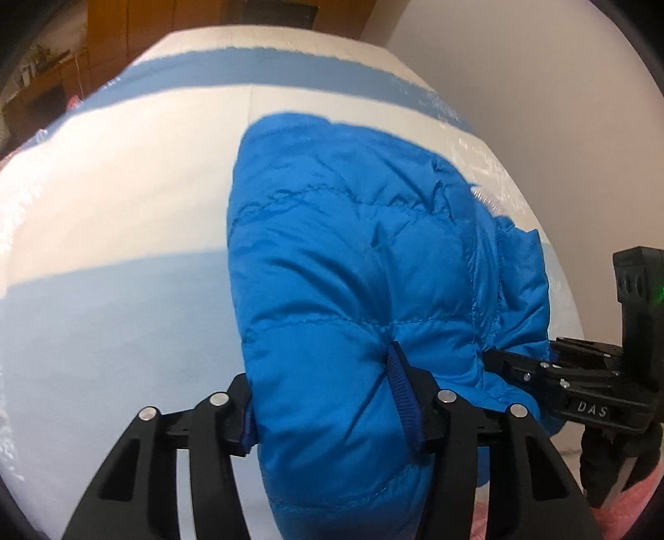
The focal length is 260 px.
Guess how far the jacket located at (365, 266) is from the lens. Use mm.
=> 116 millimeters
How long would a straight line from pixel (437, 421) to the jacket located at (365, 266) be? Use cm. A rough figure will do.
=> 7 centimeters
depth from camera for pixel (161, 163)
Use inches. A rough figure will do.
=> 9 inches
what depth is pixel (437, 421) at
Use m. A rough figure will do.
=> 0.06 meters
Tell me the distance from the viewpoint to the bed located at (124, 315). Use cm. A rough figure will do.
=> 16 centimeters
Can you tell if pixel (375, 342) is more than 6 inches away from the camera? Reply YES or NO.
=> NO
